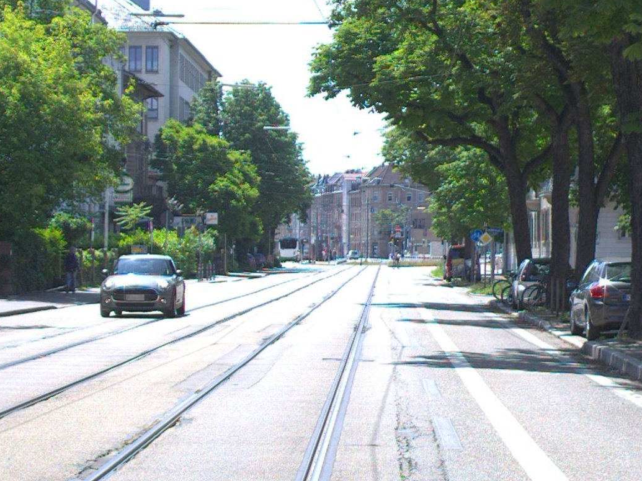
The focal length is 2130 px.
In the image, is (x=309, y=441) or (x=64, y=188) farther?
(x=64, y=188)

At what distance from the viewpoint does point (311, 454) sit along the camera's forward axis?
16.2 metres

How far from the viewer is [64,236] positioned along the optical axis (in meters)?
68.3

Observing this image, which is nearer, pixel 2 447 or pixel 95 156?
pixel 2 447

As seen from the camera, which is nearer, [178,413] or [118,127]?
[178,413]

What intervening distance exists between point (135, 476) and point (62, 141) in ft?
177

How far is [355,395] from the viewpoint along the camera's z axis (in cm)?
2306

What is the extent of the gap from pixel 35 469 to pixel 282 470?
5.64 feet

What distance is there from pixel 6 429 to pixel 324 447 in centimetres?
305

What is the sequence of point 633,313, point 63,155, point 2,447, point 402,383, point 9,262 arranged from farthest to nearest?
point 63,155
point 9,262
point 633,313
point 402,383
point 2,447

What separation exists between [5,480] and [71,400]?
7523mm

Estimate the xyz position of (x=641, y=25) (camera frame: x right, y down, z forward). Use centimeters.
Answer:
(498, -333, 3300)

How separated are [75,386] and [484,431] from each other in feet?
22.4

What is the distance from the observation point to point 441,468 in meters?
15.3

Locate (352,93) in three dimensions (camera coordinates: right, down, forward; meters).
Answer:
(0.99, -4.65, 67.67)

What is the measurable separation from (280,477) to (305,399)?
7.57 meters

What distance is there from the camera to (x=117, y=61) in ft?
243

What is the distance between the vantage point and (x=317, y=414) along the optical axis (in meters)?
20.0

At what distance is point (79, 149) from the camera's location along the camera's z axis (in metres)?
68.4

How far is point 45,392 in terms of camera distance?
2273 cm

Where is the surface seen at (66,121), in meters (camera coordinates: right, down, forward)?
(-8.15, -3.77, 68.45)

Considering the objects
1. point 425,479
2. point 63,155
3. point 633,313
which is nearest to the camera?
point 425,479

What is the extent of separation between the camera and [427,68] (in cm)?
6148
